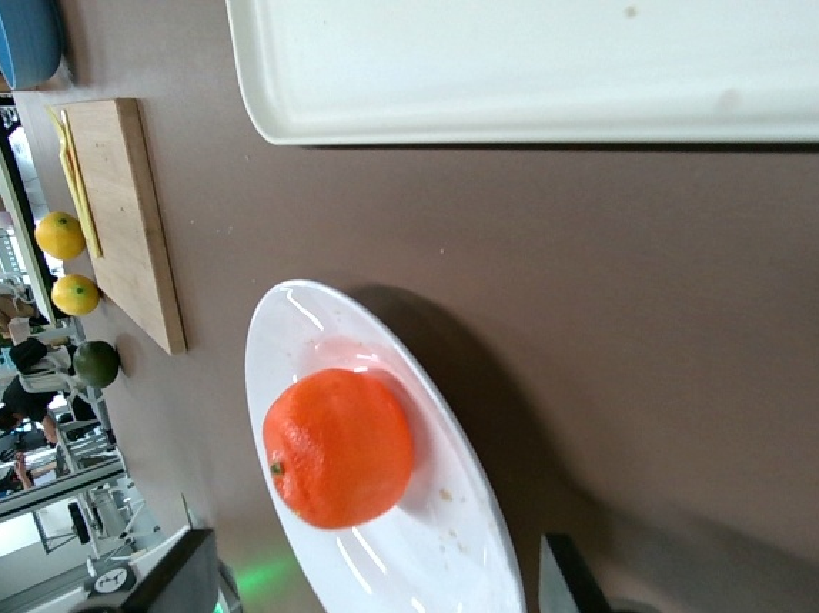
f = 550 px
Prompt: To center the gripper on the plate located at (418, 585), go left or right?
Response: Right.

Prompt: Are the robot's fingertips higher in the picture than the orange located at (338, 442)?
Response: No.

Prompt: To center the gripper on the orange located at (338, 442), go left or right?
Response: Left.

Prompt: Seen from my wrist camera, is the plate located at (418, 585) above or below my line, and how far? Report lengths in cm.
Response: Down by 8.0 cm.

